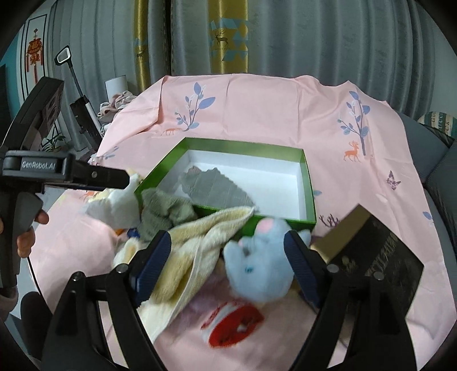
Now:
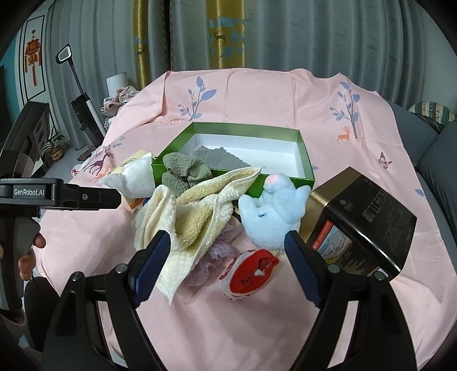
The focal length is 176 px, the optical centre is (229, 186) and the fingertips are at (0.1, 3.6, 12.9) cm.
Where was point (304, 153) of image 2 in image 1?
[306, 176]
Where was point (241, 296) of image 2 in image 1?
[222, 348]
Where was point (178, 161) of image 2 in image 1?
[157, 200]
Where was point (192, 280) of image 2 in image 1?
[173, 327]
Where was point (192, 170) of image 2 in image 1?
[173, 209]
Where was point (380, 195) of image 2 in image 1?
[388, 244]
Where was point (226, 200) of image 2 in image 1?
[211, 247]
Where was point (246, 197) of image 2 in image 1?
[234, 244]
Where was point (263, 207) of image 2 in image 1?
[253, 258]
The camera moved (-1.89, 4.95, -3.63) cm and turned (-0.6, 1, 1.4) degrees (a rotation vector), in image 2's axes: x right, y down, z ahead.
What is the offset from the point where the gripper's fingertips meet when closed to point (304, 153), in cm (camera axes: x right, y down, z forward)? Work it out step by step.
In image 1: (306, 176)
Lens distortion: too large to triangulate
Depth by eye ≈ 31.2 cm
Right of the camera ≈ 14.4 cm
Down from the camera ≈ -6.5 cm
Offset = (right, down, depth) − fingertips = (14.4, -6.5, 31.2) − (0.1, 3.6, 12.9) = (14.3, -10.1, 18.3) cm
Would the fingertips close on that exact spot? no
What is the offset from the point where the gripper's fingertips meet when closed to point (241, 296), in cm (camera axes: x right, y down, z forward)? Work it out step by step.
In image 1: (222, 348)
Lens distortion: too large to triangulate
Depth by eye ≈ 16.2 cm
Right of the camera ≈ 1.3 cm
Down from the camera ≈ 11.9 cm
Offset = (right, down, depth) − fingertips = (1.3, 11.9, 16.2) − (0.1, 3.6, 12.9) = (1.2, 8.3, 3.3) cm
Would the fingertips close on that exact spot? no
